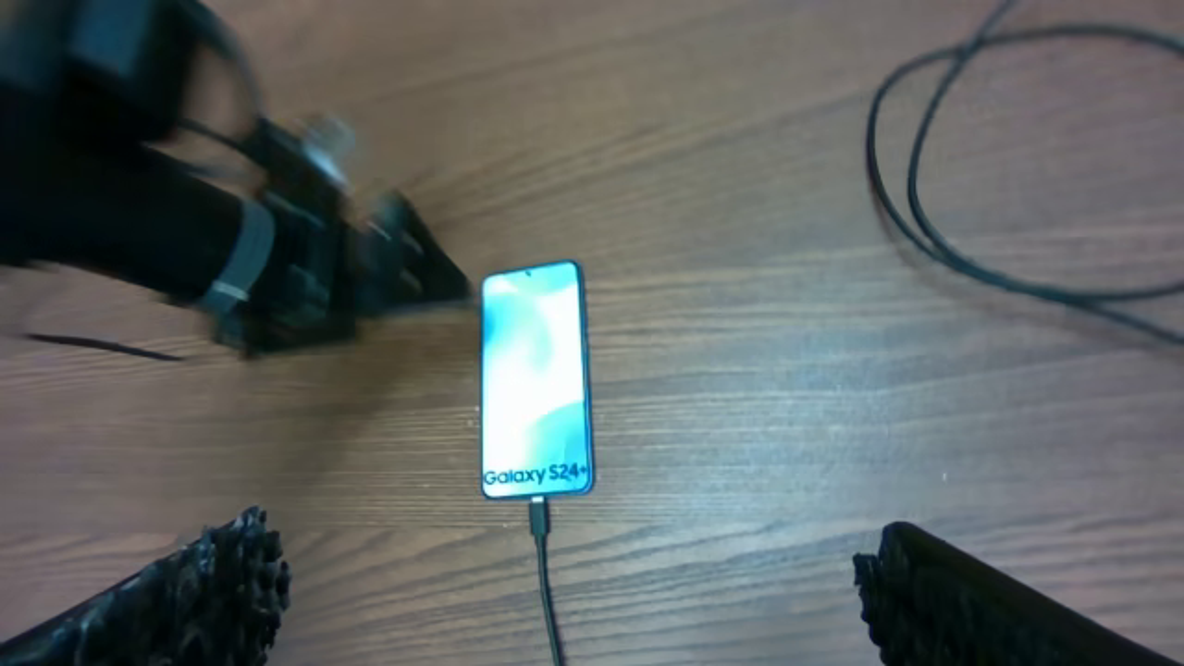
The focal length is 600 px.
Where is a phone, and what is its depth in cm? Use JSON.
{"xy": [537, 413], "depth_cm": 39.6}
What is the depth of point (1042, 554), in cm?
30.4
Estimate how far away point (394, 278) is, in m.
0.307
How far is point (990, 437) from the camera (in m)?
0.326
